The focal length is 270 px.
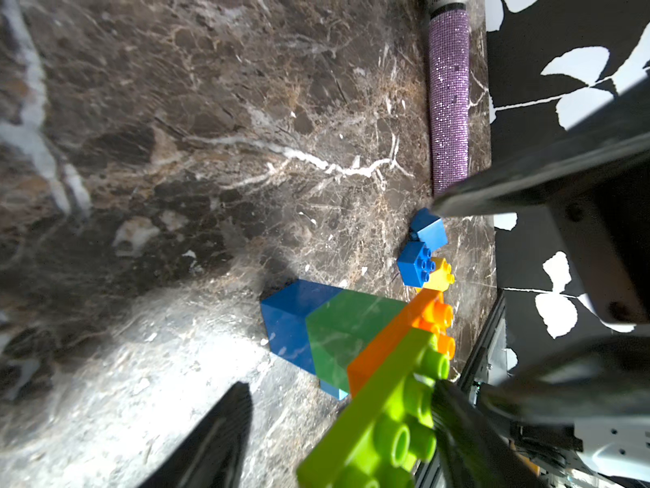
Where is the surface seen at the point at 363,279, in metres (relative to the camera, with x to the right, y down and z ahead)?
(0.033, 0.028, 0.232)

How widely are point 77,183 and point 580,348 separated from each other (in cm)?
18.8

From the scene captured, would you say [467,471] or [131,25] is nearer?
[467,471]

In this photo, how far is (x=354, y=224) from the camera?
0.220 metres

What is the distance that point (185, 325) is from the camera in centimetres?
13.1

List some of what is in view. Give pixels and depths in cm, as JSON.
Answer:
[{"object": "lime brick", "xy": [381, 423], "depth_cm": 7.5}, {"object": "orange crossbar", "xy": [393, 338], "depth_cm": 10.4}, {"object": "blue-and-green stem", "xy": [312, 325], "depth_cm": 13.1}]

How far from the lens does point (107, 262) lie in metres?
0.110

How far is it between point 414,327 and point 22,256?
138 mm

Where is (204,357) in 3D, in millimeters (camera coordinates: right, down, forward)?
(-59, 52, 138)

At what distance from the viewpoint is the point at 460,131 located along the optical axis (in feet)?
0.962

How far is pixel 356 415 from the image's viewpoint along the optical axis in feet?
0.250

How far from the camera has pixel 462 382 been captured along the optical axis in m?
0.444

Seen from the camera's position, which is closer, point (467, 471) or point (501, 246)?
point (467, 471)

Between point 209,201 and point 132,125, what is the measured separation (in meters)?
0.040

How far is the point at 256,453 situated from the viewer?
16.2cm

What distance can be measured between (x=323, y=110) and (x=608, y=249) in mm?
169

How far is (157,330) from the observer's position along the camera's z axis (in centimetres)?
12.3

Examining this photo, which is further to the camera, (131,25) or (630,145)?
(131,25)
